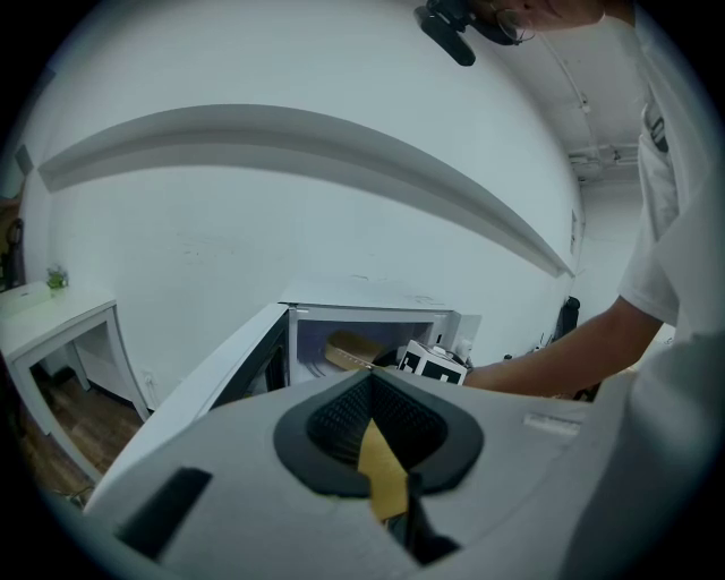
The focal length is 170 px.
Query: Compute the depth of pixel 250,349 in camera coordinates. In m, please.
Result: 0.131m
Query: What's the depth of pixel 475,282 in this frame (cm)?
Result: 91.3cm
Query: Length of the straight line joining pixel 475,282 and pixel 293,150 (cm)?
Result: 111.2cm
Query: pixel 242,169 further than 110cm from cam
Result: No
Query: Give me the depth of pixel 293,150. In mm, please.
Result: 506mm
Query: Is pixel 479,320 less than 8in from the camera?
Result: No
